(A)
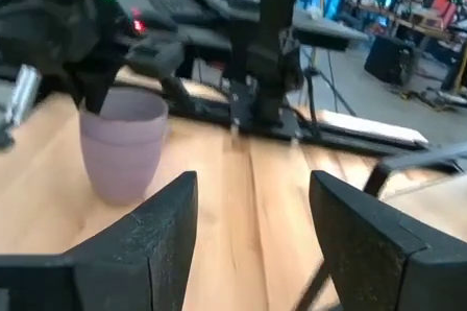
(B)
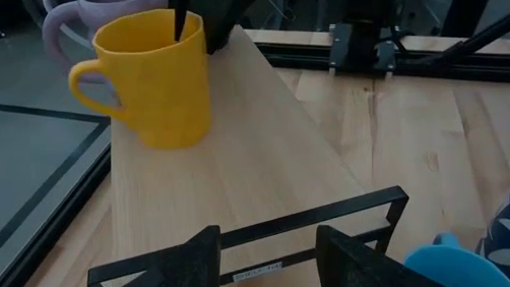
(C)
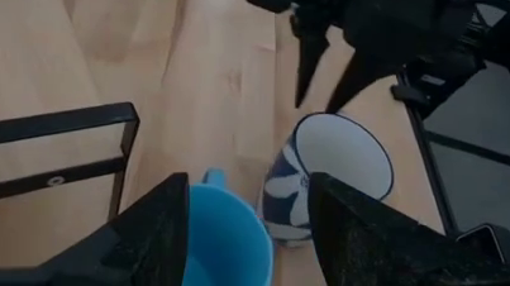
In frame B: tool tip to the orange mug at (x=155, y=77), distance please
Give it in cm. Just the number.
18.5

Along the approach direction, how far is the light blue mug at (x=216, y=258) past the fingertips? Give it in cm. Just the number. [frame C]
15.9

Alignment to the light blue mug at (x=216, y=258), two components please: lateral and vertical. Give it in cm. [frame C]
left by 1.0, down by 14.6

